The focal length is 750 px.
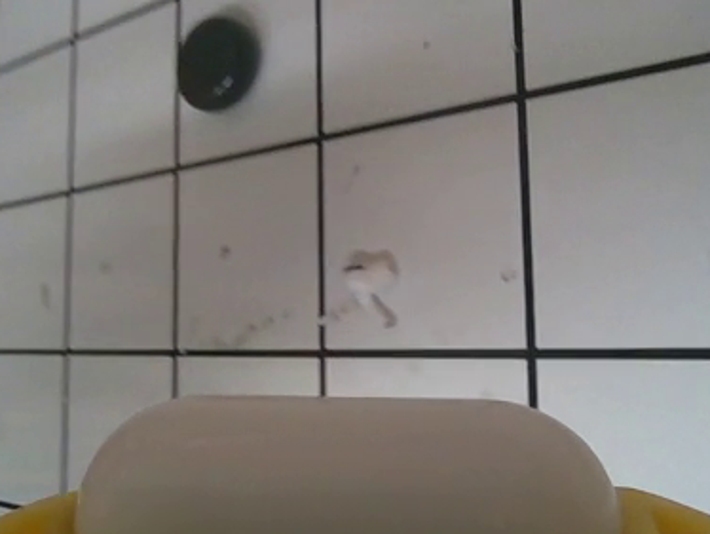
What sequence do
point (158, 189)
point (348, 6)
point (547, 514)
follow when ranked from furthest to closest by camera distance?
point (158, 189)
point (348, 6)
point (547, 514)

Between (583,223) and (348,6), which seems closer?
(583,223)

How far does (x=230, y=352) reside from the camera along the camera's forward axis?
37.7 centimetres

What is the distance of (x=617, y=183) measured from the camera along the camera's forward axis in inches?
10.69

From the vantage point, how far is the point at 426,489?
7.0 cm

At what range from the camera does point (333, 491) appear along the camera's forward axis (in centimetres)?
7.1

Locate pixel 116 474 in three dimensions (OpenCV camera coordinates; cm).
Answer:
(-2.4, 2.1, 7.5)

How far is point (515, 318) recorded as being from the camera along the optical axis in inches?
11.43

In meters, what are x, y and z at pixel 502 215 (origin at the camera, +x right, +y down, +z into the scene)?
(0.058, -0.020, 0.297)

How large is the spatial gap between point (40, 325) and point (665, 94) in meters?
0.389

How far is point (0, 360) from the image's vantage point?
19.68 inches

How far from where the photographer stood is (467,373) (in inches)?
11.81

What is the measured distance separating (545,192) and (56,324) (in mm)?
323

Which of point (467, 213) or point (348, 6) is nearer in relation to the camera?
point (467, 213)

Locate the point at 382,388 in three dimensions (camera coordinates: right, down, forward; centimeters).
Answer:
(1.2, 5.2, 32.3)

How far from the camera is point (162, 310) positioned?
1.340 ft

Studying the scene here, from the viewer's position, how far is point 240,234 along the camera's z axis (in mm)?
378

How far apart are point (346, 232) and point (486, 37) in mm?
103

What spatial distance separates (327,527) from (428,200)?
254mm

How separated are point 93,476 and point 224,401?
0.050 ft

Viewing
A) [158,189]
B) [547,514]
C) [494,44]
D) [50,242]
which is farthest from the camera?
[50,242]

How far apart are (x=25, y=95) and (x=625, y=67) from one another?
1.317ft

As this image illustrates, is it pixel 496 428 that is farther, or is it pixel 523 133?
pixel 523 133
